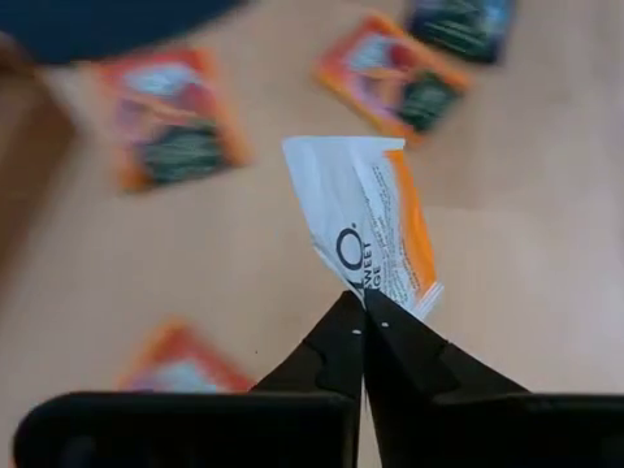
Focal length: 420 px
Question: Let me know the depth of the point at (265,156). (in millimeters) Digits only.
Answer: 224

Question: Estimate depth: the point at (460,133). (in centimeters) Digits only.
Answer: 24.5

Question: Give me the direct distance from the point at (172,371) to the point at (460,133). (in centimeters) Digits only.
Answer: 20.0

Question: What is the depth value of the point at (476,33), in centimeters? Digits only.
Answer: 26.4

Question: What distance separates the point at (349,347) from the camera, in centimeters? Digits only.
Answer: 7.3

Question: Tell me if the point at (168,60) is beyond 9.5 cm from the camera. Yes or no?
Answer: Yes

